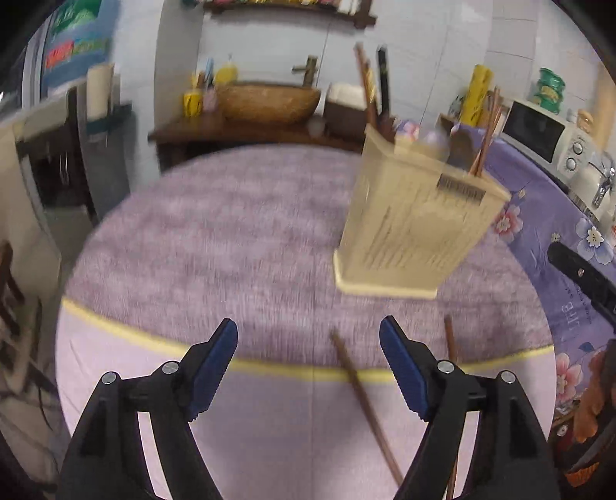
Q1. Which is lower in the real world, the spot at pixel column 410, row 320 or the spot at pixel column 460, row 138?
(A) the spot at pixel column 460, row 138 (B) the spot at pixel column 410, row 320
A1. (B) the spot at pixel column 410, row 320

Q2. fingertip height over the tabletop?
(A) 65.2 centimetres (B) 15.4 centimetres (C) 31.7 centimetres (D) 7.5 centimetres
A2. (D) 7.5 centimetres

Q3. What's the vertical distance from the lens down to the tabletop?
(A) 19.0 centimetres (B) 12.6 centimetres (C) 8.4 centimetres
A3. (A) 19.0 centimetres

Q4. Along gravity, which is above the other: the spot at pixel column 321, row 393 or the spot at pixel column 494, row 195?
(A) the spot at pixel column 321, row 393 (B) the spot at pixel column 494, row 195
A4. (B) the spot at pixel column 494, row 195

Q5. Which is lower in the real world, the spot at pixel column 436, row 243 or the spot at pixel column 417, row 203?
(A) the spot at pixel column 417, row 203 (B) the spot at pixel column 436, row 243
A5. (B) the spot at pixel column 436, row 243

